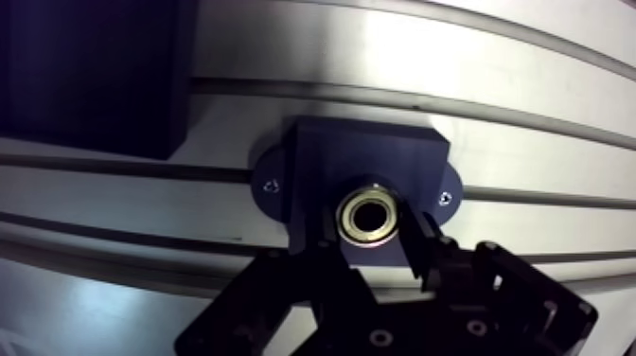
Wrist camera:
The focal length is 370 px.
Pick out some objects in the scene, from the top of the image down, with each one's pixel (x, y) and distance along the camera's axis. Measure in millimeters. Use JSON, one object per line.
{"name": "dark blue box", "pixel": [113, 76], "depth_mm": 164}
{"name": "blue mounting block", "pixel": [319, 161], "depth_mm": 170}

